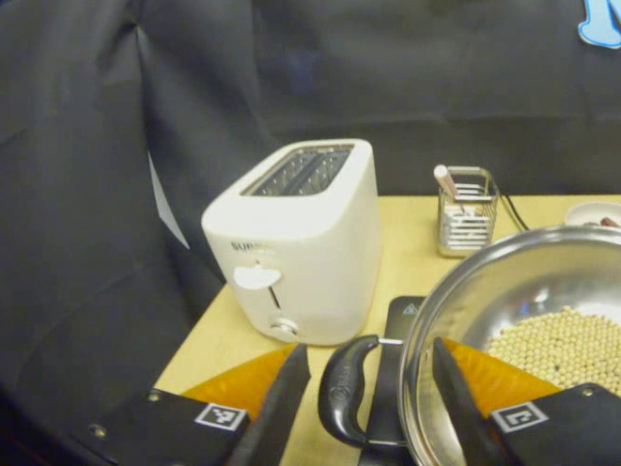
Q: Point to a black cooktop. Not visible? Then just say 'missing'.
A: x=404, y=315
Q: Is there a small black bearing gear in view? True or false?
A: false
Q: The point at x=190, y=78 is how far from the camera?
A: 522mm
